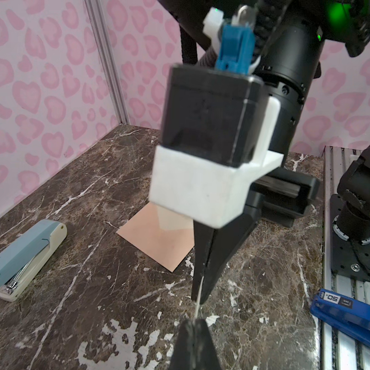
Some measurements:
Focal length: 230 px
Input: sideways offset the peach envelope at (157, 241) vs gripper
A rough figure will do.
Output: 3in to the left
